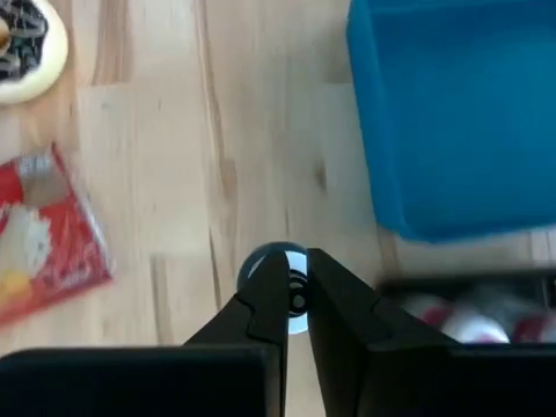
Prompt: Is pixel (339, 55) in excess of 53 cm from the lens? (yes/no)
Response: No.

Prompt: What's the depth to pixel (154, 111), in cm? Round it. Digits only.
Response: 27

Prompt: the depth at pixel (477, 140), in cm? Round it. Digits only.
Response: 28

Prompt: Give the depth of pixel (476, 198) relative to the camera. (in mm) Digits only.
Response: 278

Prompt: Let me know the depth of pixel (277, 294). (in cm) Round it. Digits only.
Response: 8

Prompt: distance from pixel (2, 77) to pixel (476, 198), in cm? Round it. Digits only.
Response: 34

